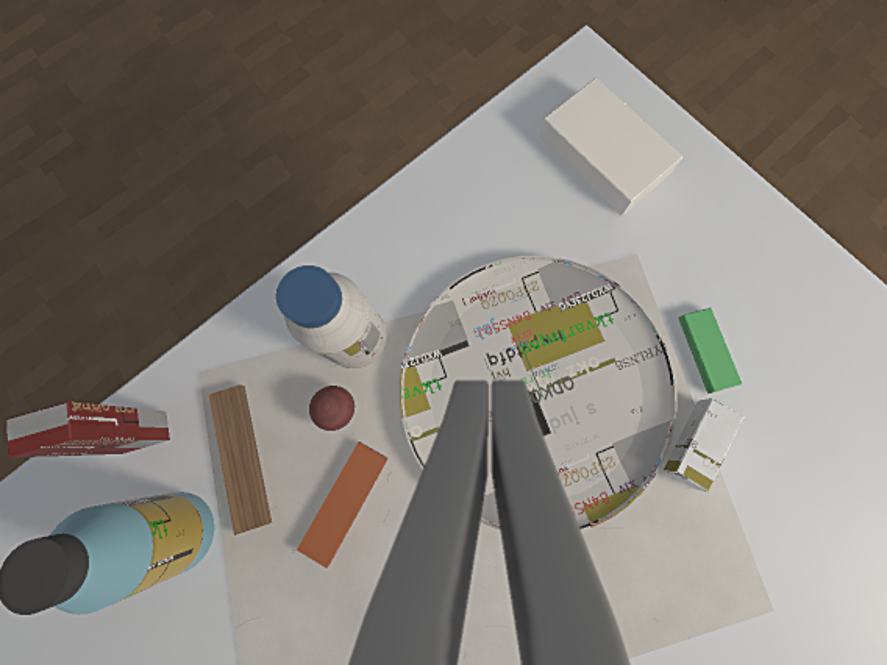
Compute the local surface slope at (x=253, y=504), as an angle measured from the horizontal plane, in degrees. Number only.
1

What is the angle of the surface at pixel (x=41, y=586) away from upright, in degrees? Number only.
90

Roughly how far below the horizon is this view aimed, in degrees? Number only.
78

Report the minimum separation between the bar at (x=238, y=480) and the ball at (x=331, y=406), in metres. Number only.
0.043

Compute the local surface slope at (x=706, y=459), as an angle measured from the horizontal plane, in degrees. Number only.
0

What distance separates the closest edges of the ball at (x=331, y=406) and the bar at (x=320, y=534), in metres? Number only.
0.014

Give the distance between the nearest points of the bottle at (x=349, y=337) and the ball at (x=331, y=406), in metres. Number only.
0.014

